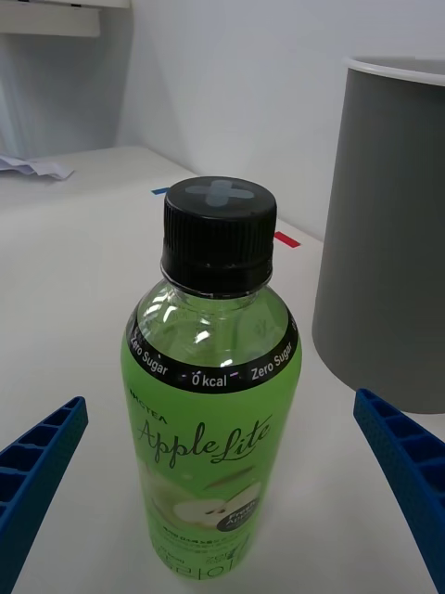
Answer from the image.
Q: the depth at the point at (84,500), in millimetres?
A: About 227 mm.
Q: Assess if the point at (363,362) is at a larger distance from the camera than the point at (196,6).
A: No.
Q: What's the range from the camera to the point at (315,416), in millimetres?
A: About 286 mm.
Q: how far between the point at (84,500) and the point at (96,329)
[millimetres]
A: About 160 mm.
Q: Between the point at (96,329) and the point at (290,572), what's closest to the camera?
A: The point at (290,572).
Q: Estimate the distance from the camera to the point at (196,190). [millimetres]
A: About 96 mm.
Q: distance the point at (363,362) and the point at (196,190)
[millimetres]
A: About 242 mm.
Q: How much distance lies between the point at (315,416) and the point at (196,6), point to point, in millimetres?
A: About 608 mm.
